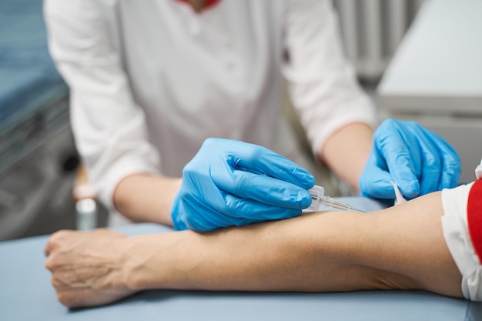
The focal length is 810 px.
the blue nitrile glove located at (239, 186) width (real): 8.1 centimeters.
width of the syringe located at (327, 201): 1.8 centimeters.
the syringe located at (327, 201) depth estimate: 79.6 centimeters.
